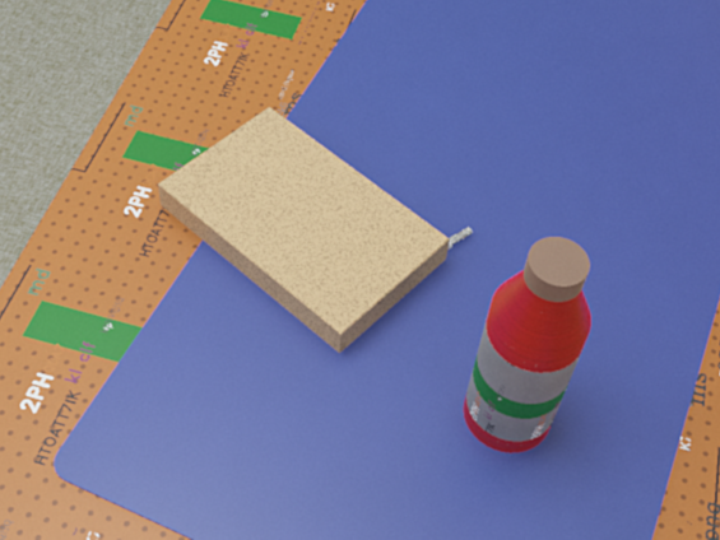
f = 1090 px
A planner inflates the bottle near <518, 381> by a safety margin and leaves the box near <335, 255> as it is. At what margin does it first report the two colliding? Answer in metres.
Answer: 0.072 metres.
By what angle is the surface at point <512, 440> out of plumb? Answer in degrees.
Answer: 1 deg.
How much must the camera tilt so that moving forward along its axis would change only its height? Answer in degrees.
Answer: 36 deg.
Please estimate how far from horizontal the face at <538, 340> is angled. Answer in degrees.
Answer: 66 deg.
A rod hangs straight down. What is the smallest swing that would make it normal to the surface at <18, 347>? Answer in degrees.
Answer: 0 deg.
